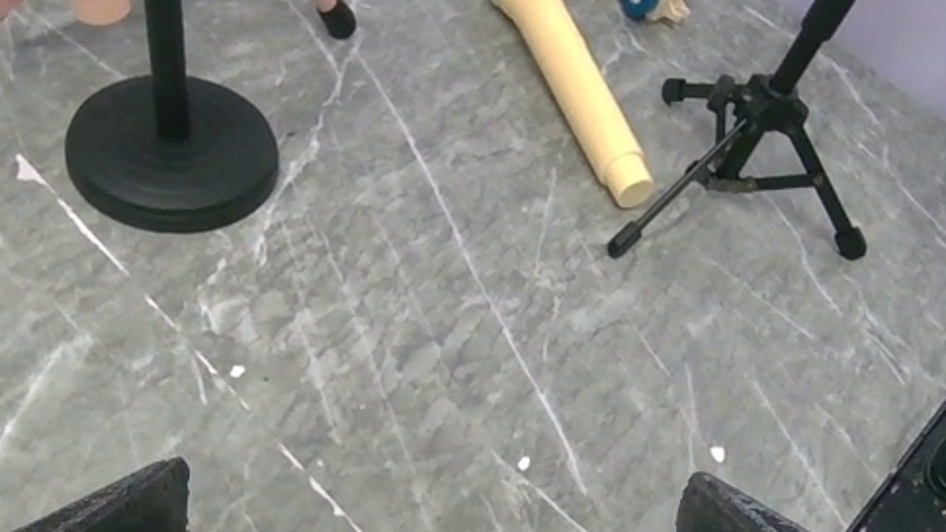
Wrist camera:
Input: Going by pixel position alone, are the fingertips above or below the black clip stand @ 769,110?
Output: In the image, the fingertips are below the black clip stand @ 769,110.
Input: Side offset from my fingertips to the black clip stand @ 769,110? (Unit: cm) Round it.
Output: 18cm right.
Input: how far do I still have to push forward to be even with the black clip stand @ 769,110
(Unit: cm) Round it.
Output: 35cm from the fingertips.
